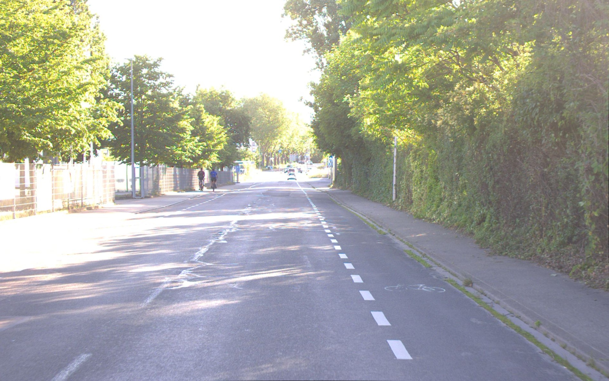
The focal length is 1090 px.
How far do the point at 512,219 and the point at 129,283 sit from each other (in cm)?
952

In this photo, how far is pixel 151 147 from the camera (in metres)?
62.5

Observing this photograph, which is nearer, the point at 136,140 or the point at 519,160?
the point at 519,160

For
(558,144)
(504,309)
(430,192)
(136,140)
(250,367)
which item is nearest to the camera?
(250,367)

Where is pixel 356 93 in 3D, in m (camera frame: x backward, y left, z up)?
(-49.11, -2.45, 4.20)

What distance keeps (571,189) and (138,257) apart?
704cm

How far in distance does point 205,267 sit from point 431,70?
27.5ft

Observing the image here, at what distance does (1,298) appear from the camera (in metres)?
12.6

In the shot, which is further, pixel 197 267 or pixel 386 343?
pixel 197 267

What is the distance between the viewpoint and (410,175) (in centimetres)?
4133

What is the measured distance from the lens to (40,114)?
92.4ft

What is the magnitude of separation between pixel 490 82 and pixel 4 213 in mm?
13750

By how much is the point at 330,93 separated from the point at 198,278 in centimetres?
4130

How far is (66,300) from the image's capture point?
481 inches

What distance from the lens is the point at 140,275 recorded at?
1507cm

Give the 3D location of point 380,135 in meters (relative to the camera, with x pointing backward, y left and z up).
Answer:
(-52.97, -3.78, 2.47)

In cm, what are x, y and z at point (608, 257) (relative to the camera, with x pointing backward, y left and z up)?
(-1440, -406, -93)

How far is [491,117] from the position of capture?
73.8ft

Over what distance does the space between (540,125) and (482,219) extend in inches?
239

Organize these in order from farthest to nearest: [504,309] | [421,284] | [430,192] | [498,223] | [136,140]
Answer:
[136,140] > [430,192] > [498,223] > [421,284] > [504,309]

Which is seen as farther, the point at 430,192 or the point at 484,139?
the point at 430,192

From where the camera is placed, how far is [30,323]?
10.5m

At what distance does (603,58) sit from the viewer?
15335 millimetres
